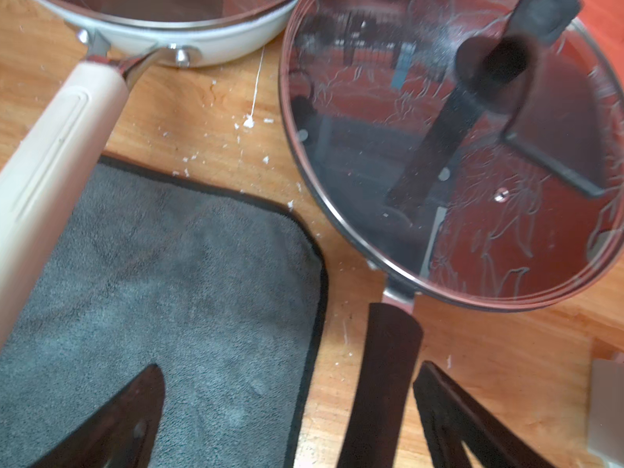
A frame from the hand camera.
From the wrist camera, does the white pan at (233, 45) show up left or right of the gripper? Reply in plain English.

Hmm, left.

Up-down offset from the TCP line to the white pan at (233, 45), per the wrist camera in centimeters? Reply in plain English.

Roughly 11.9 cm up.

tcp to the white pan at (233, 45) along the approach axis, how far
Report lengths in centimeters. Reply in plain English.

20.7 cm from the fingertips.

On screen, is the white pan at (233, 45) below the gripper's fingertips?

No.

